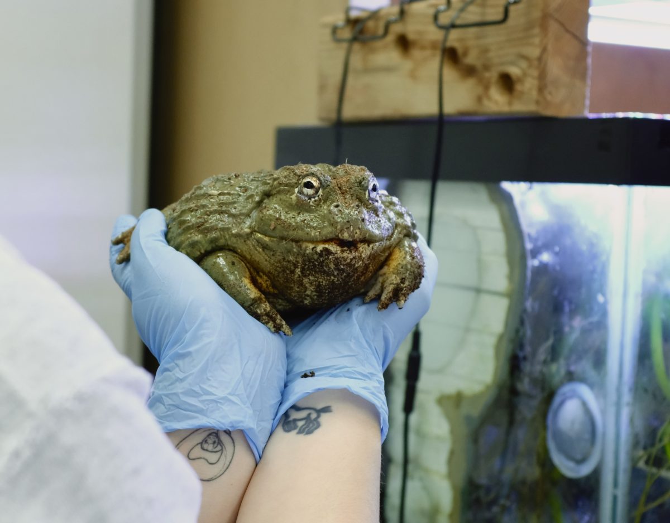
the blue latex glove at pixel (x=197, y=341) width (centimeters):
8.8
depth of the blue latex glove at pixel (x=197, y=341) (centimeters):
67.8
